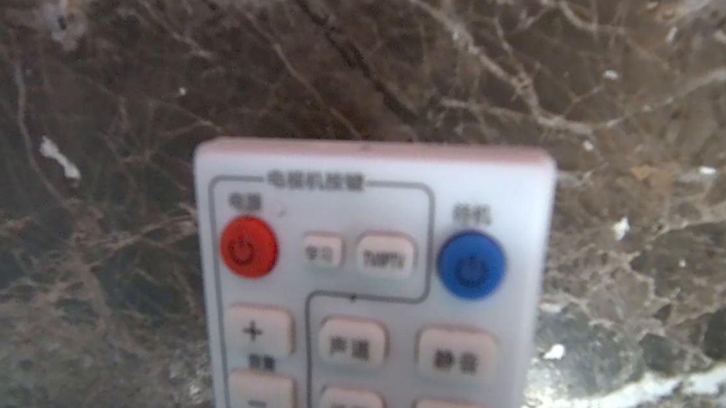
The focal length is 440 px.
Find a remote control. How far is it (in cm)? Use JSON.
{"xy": [375, 249], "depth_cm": 5.8}
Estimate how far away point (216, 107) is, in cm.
8.9
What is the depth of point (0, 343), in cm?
9.6
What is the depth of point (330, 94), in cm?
9.0
